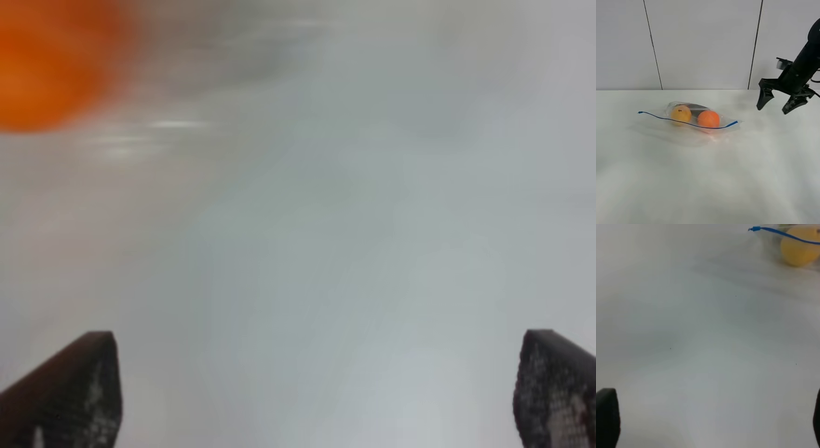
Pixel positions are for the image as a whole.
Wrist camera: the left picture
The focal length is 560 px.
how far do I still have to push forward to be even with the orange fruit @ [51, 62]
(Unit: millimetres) 103 mm
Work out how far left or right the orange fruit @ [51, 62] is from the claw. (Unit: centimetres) left by 8.8 cm
